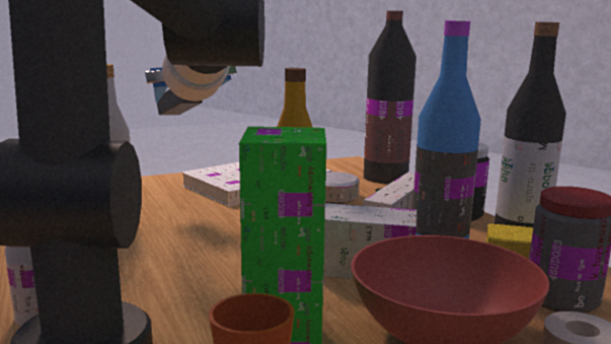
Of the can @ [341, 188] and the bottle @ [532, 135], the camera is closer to the bottle.
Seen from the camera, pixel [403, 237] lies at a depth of 67.7 centimeters.
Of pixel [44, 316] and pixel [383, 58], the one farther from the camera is pixel [383, 58].
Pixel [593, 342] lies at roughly 55.7 centimeters from the camera.
